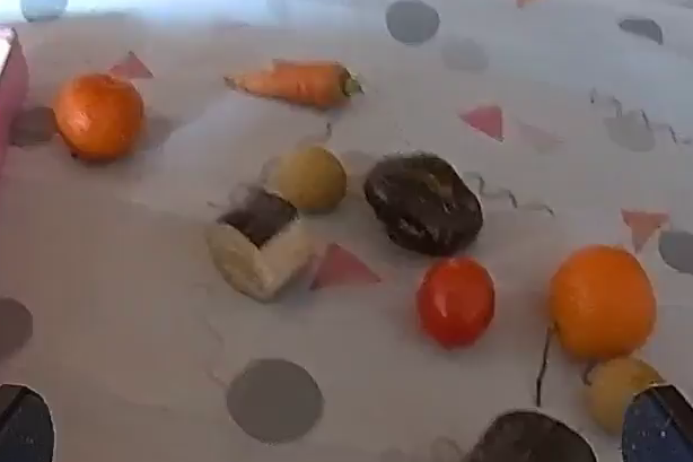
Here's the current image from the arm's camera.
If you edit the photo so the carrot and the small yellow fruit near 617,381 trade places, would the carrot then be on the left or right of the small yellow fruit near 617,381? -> right
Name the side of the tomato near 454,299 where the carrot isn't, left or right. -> right
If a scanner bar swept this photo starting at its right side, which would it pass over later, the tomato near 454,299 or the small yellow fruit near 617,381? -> the tomato
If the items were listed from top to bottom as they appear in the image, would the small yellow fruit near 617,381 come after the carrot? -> yes
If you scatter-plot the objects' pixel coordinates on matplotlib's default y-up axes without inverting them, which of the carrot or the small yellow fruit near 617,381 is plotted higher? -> the small yellow fruit
